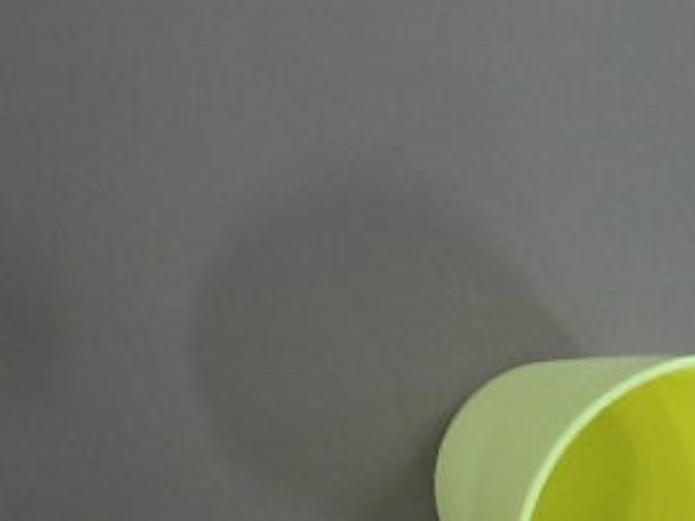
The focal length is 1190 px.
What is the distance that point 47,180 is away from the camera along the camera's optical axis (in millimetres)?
273

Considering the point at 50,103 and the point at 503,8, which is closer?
the point at 50,103

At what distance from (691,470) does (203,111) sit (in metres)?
0.14

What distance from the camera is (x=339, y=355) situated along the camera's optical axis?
0.29 m

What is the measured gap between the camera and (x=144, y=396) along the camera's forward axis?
278mm

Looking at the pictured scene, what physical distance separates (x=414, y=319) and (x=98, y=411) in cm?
7.8

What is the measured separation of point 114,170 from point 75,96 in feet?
0.06

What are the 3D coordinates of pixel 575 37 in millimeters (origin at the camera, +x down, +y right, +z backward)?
(-56, 57, -301)

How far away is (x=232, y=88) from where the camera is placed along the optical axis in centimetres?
28.2

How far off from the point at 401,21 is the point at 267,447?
0.354 feet

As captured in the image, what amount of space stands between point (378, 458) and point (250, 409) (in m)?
0.03

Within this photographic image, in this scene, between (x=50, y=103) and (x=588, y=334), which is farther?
(x=588, y=334)

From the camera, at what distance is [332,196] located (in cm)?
28.8

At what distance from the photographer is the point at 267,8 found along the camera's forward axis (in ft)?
0.93

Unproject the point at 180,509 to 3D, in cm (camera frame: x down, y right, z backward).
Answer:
(5.9, -3.9, -28.0)

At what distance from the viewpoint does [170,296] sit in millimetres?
279

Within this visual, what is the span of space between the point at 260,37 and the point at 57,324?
82mm

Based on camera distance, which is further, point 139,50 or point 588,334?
point 588,334

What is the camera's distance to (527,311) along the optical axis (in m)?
0.30

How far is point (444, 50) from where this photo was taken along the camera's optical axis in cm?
29.4

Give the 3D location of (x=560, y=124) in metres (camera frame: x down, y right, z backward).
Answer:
(-0.034, 0.054, -0.300)
